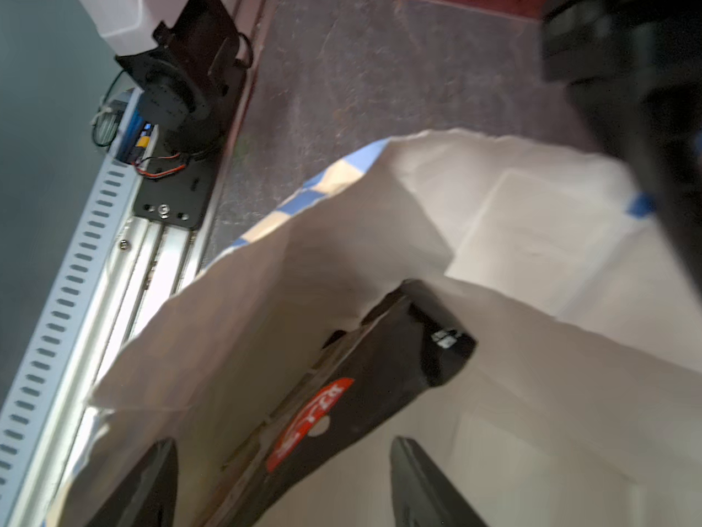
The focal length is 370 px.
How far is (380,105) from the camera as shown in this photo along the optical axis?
43.0cm

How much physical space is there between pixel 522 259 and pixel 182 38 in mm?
252

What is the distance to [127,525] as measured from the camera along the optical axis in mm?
61

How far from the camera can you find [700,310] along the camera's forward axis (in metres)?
0.138

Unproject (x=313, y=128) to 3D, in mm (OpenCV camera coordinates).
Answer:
(-44, -140, 406)

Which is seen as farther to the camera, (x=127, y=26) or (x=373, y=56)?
(x=373, y=56)

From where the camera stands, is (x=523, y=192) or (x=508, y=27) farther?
(x=508, y=27)

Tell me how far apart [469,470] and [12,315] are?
0.431 metres

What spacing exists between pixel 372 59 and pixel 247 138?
0.176 m

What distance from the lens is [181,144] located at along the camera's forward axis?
33.9cm

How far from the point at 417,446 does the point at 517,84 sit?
0.476 m

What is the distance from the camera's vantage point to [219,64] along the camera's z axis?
0.276m

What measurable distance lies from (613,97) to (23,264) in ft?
1.417

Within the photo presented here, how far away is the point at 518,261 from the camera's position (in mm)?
139

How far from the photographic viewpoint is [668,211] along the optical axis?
119mm

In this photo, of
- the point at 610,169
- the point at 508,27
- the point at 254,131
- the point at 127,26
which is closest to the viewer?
the point at 610,169

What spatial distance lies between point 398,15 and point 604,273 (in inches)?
17.42

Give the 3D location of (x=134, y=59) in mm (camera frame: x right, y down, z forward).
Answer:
(-152, -134, 232)

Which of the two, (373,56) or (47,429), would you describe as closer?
(47,429)

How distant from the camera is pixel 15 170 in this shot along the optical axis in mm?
324

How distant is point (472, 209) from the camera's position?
131mm

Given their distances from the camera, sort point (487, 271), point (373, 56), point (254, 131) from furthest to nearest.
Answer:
point (373, 56)
point (254, 131)
point (487, 271)

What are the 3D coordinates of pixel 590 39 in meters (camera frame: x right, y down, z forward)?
(0.062, -0.056, 0.111)
